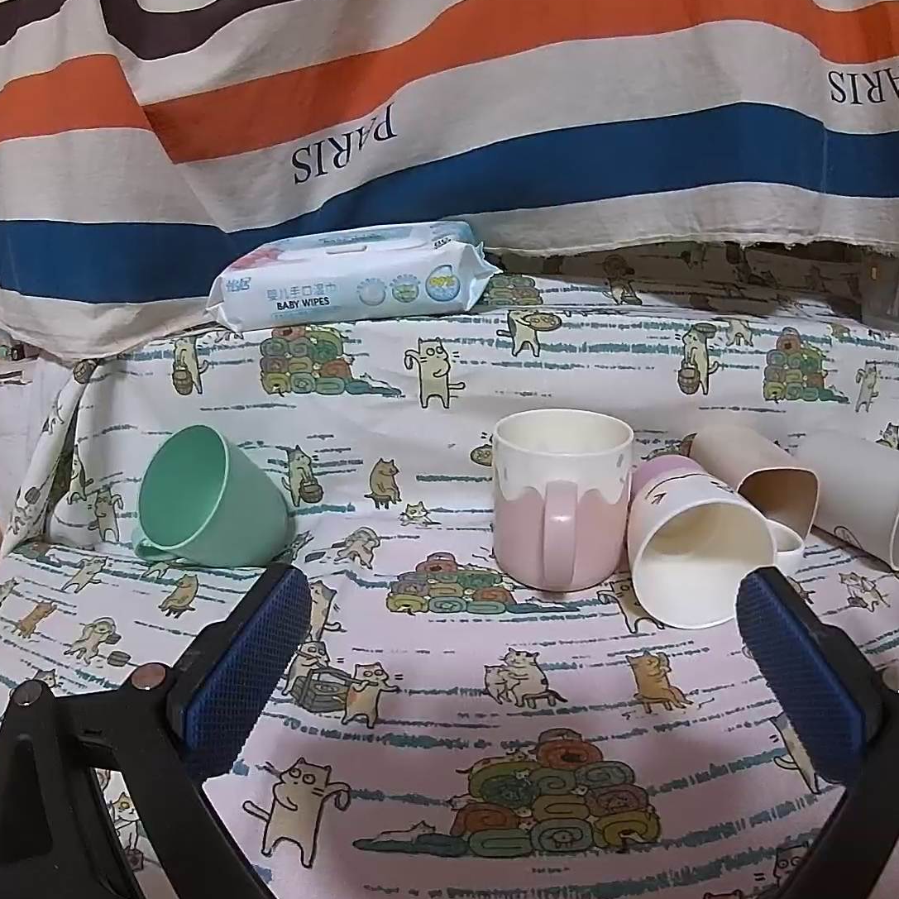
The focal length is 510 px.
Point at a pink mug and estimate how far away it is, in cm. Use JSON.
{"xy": [561, 463], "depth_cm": 26.1}
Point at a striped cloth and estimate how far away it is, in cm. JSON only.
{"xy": [217, 64], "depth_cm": 27.8}
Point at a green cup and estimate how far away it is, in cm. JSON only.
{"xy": [184, 494], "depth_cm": 30.8}
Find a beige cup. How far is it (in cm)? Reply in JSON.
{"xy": [731, 452], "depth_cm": 34.0}
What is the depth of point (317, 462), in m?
0.36
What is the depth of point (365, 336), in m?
0.34
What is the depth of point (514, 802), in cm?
15.3
